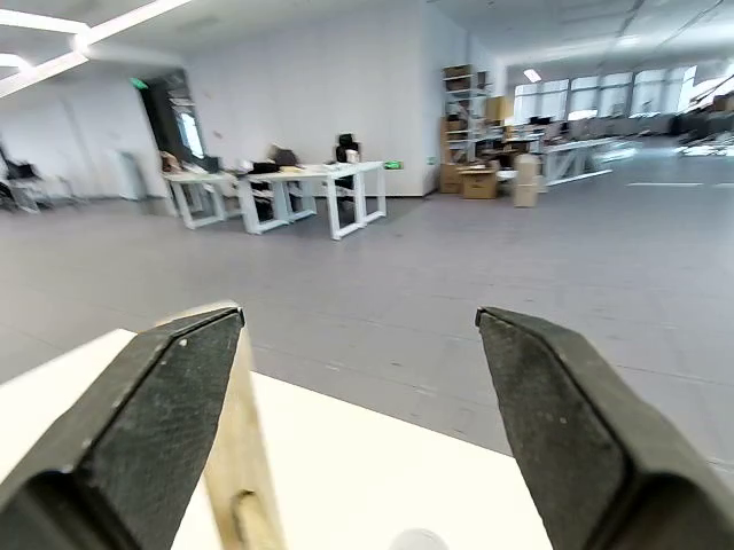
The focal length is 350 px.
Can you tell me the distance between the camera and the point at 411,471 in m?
0.348

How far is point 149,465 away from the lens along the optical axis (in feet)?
0.201

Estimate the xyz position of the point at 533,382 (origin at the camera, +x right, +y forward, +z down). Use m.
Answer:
(0.035, 0.072, 0.018)

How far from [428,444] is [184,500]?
343 mm

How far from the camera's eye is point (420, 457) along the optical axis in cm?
36.1

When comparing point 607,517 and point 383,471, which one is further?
point 383,471

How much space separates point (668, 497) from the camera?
4.6 centimetres

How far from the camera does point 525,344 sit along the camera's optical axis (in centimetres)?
7.5

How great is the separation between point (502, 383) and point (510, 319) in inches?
0.65

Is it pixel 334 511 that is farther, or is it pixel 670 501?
pixel 334 511

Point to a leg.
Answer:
(248, 460)

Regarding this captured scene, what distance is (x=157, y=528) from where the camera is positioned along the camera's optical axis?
0.063m

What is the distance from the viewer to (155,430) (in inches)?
2.49

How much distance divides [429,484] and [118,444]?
1.103ft

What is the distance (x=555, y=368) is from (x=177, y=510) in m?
0.078

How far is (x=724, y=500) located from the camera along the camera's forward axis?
0.134ft

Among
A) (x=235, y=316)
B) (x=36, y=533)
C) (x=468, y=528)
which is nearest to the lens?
(x=36, y=533)

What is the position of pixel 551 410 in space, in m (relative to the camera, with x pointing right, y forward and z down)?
(0.035, 0.066, 0.021)
